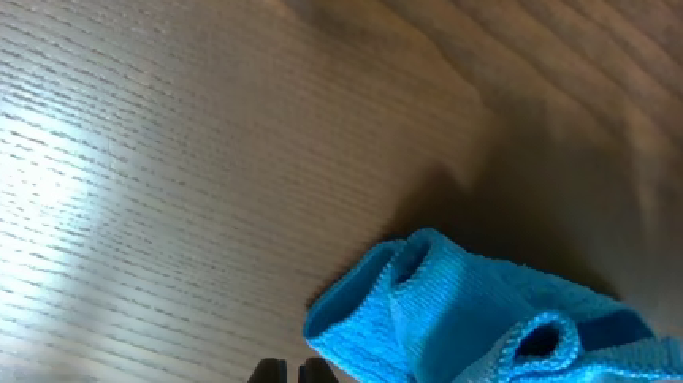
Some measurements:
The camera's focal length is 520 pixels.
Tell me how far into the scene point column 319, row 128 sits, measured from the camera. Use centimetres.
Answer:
About 20.3 centimetres
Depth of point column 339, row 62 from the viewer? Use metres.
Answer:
About 0.195 metres
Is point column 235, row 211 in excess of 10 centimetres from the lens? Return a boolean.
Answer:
True
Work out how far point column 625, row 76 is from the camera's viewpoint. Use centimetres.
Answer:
About 22.7 centimetres
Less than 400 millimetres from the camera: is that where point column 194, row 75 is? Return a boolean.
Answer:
True
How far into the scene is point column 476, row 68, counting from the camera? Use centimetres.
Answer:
About 20.9 centimetres
